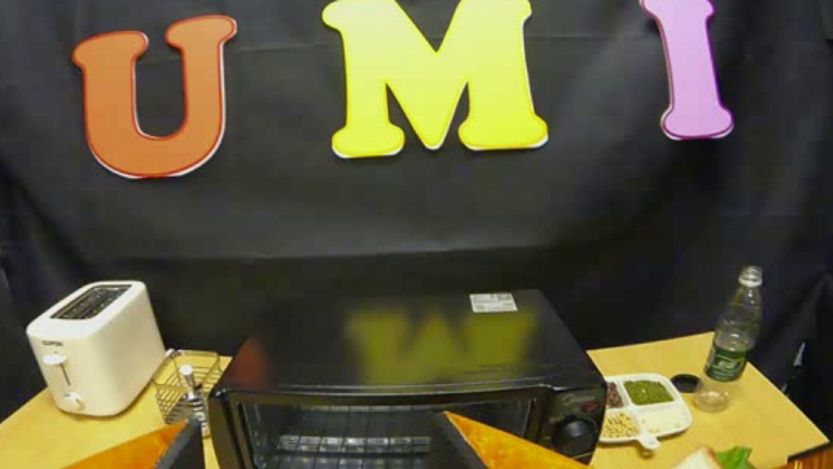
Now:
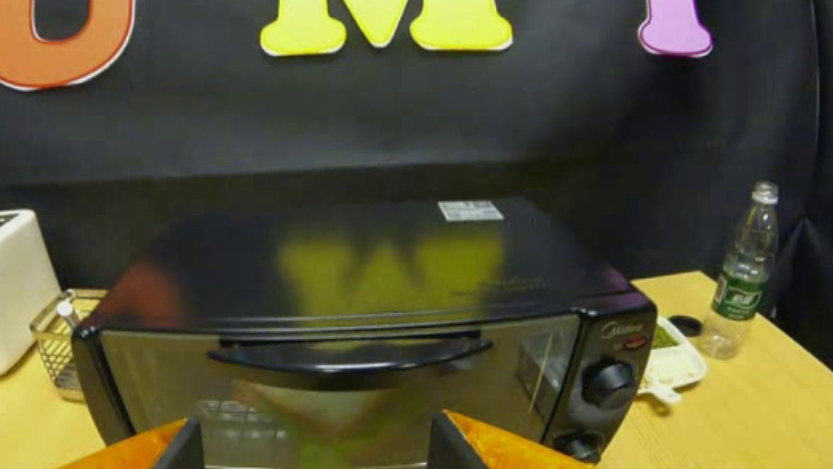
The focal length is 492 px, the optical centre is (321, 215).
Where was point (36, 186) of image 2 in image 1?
[143, 260]
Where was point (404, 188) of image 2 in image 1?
[453, 271]
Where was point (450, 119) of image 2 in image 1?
[493, 209]
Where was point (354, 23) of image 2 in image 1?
[411, 128]
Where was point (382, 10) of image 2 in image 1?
[435, 115]
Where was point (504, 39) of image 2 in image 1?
[540, 137]
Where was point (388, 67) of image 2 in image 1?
[441, 164]
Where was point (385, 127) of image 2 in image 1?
[438, 217]
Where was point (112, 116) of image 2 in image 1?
[208, 204]
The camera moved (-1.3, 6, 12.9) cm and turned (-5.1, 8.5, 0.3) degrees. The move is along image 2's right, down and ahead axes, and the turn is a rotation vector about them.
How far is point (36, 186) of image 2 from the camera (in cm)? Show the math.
In image 1: (143, 260)
Lens distortion: too large to triangulate
Estimated depth ≈ 60.1 cm
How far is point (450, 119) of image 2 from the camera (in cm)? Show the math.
In image 1: (493, 209)
Lens distortion: too large to triangulate
Estimated depth ≈ 58.8 cm
